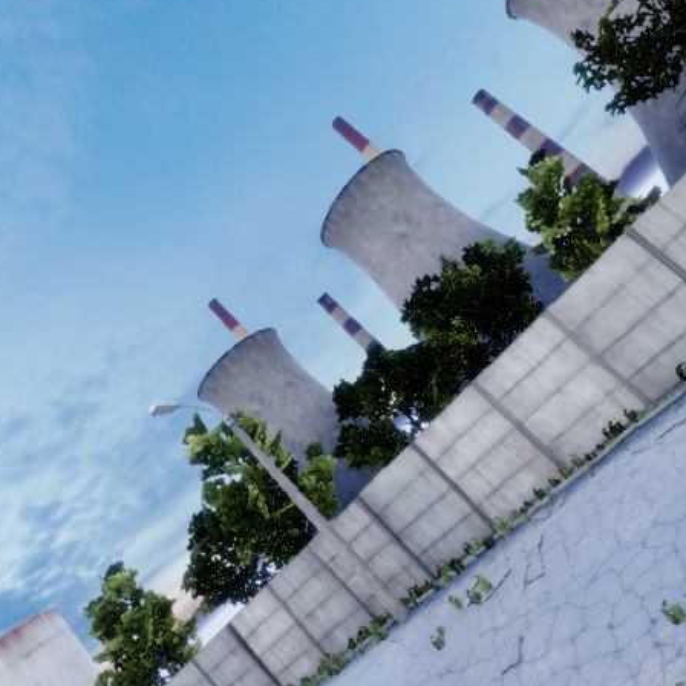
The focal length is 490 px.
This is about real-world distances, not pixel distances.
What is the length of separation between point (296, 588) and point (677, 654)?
592 inches

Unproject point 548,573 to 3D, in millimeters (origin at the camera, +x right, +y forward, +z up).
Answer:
(4342, 10266, -4858)

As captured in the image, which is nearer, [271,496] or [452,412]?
[452,412]

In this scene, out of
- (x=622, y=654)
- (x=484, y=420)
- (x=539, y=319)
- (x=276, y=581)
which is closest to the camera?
(x=622, y=654)

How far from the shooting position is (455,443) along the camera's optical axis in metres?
15.4

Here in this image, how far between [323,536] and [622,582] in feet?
37.2

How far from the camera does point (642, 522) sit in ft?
29.3

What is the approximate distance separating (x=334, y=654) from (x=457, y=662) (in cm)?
929

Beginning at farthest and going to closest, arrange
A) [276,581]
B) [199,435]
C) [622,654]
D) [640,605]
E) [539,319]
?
[199,435] → [276,581] → [539,319] → [640,605] → [622,654]

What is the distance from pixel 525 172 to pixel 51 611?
61.6 metres

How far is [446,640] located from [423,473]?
526 centimetres

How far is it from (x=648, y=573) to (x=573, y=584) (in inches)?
72.2

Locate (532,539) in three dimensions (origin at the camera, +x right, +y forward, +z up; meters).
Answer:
(4.83, 12.44, -5.03)

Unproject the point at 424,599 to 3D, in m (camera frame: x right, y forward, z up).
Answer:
(2.62, 15.52, -8.16)

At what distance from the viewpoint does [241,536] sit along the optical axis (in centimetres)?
1888

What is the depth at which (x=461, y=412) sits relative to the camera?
1521 cm

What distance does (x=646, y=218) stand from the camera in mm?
12482

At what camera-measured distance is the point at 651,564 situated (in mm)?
7742

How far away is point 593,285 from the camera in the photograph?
13.2 m

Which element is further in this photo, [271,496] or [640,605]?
[271,496]

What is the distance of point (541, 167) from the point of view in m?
17.8

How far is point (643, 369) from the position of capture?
1305 cm

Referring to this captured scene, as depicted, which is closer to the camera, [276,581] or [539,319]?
[539,319]
